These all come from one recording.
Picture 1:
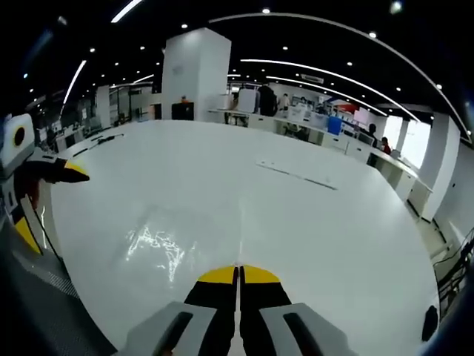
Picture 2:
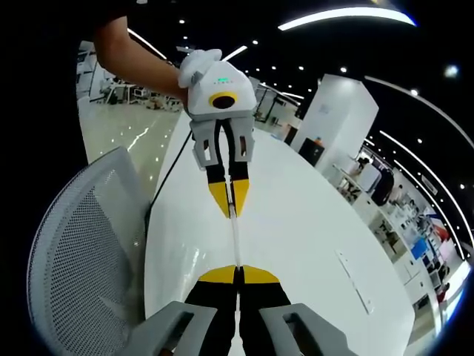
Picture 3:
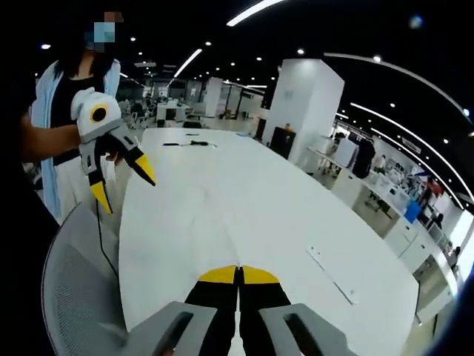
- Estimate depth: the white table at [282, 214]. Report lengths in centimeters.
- around 64.7 centimeters
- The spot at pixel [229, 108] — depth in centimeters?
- around 620.2 centimeters
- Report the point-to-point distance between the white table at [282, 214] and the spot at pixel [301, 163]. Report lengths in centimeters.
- around 298.1 centimeters
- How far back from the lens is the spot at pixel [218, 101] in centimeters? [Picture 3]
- around 626.3 centimeters
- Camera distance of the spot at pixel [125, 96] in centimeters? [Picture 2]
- around 355.5 centimeters
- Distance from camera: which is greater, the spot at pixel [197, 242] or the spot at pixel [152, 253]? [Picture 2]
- the spot at pixel [197, 242]
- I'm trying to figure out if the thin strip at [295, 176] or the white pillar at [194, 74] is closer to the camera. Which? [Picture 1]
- the thin strip
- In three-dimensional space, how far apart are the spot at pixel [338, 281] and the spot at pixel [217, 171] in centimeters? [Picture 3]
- around 75.6 centimeters
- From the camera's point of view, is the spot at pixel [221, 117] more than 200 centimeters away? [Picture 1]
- yep
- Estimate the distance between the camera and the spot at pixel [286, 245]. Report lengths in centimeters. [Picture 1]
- around 25.2 centimeters
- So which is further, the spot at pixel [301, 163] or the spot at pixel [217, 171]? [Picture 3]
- the spot at pixel [301, 163]
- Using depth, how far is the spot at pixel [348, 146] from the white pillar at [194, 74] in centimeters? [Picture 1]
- around 291.5 centimeters
